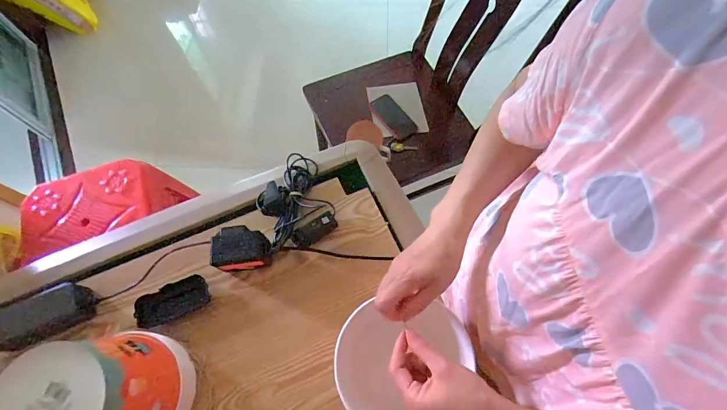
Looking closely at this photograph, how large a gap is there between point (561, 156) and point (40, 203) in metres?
1.091

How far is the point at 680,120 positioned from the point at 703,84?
0.065ft

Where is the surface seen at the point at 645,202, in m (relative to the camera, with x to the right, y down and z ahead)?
(0.171, -0.001, 0.220)

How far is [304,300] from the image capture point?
1.926ft

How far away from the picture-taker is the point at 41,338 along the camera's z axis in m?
0.540

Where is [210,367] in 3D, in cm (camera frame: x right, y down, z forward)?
(-23.0, 24.4, 54.5)

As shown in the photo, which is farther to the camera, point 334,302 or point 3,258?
point 3,258

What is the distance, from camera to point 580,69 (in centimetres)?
25.2

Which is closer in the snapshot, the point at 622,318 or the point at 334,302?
the point at 622,318

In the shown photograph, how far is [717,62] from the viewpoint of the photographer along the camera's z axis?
183 mm

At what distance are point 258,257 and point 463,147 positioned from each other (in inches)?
28.64

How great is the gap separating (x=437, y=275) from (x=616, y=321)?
0.164 m

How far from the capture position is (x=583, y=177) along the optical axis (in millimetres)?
255

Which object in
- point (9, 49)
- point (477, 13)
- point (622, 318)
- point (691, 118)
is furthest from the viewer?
point (9, 49)

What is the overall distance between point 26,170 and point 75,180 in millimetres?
1025

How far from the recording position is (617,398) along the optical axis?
258 millimetres

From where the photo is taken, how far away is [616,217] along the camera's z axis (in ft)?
0.777

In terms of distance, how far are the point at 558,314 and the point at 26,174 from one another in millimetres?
2075

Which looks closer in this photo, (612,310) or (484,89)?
(612,310)

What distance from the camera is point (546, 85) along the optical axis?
0.289 metres

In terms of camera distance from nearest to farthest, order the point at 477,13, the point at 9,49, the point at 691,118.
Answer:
the point at 691,118
the point at 477,13
the point at 9,49

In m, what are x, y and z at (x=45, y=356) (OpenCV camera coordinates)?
(-0.354, 0.169, 0.403)

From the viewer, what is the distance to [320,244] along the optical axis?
61.0cm
